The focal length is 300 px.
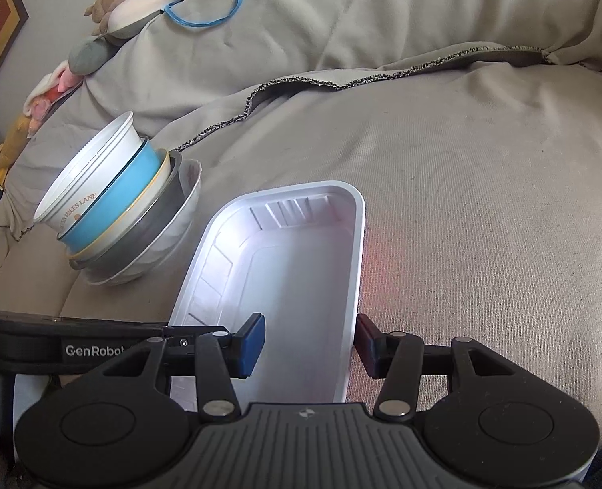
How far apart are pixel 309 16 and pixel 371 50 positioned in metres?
0.12

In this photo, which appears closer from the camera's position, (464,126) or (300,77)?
(464,126)

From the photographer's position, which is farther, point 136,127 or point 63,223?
point 136,127

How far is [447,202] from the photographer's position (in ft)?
0.64

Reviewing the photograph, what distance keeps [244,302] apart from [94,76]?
737mm

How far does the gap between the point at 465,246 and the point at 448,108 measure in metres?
0.19

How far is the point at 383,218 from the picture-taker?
205mm

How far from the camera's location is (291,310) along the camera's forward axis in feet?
0.54

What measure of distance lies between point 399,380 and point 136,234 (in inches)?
9.14

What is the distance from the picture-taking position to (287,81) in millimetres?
421

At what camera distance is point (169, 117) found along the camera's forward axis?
0.56 meters

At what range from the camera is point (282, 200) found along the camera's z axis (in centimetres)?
18.5

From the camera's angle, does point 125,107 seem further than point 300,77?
Yes

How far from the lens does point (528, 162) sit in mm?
186

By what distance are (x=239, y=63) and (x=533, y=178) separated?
1.699 feet

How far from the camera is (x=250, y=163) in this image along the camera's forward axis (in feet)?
1.10

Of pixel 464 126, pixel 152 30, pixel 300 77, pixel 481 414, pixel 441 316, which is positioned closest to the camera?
pixel 481 414

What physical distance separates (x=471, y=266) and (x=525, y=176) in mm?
100

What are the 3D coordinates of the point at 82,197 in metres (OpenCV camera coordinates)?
(-0.176, -0.039, 0.190)

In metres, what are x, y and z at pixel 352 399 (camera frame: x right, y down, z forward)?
(0.025, 0.074, 0.128)

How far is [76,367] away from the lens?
0.10 metres

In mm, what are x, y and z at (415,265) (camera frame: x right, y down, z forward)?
(70, 13, 173)

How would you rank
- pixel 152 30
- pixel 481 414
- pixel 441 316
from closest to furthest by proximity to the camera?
1. pixel 481 414
2. pixel 441 316
3. pixel 152 30
